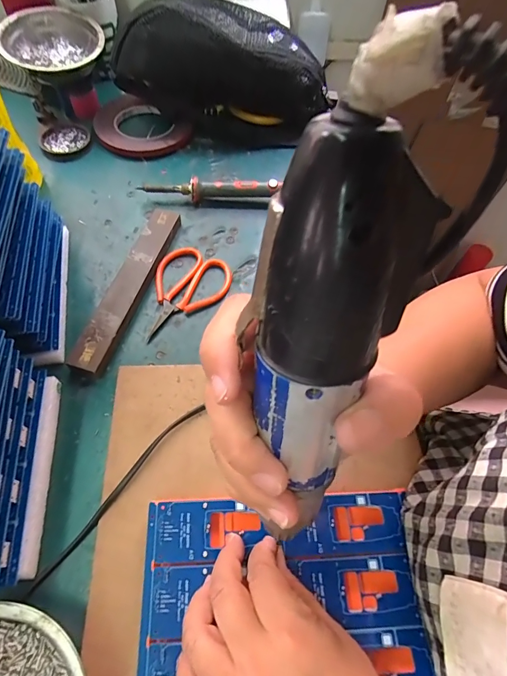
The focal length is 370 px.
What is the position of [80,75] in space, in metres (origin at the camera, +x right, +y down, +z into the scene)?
(-0.226, -0.342, 0.482)

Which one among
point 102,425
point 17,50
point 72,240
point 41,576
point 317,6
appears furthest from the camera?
point 317,6

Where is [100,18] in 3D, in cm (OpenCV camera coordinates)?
(-20.5, -42.5, 49.5)

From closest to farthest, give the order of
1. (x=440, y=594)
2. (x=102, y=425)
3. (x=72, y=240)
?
(x=440, y=594), (x=102, y=425), (x=72, y=240)

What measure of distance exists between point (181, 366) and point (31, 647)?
0.215m

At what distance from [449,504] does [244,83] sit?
50.6 centimetres

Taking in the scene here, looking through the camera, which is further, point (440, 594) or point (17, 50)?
point (17, 50)

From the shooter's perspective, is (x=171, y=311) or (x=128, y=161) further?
(x=128, y=161)

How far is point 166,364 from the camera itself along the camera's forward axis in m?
0.348

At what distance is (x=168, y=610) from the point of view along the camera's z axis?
0.238m

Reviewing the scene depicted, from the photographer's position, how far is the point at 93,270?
397 millimetres

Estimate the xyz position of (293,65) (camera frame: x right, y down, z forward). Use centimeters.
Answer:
(4.6, -32.3, 44.8)

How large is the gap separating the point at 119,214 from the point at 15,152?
4.93 inches

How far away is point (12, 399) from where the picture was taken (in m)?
0.282

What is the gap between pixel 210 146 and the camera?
0.504m

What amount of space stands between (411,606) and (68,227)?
47.1 centimetres

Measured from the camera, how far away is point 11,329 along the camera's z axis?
29.2 cm

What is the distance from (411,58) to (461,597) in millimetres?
235

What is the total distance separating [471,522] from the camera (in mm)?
202

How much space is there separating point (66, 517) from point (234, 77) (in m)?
0.513

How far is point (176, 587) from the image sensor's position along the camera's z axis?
0.802 ft

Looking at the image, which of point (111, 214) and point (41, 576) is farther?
point (111, 214)

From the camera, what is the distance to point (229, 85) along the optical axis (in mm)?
480
